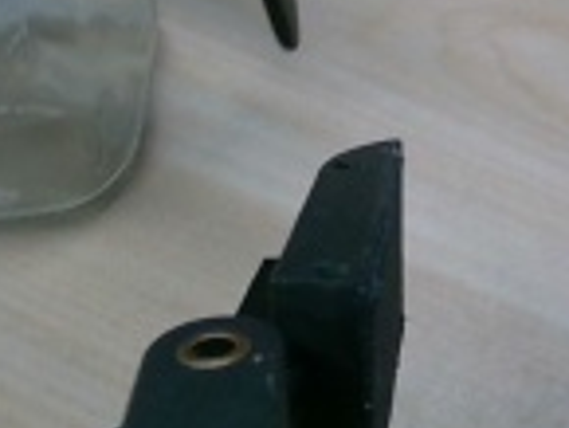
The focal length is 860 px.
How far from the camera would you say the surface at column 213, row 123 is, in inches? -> 7.5 inches.
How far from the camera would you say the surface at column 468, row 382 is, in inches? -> 5.9 inches.
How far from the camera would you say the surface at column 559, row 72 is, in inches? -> 7.5 inches.
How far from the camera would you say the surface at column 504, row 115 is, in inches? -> 7.3 inches.
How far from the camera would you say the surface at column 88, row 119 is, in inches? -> 7.7 inches.
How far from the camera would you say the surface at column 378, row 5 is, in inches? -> 8.3 inches.
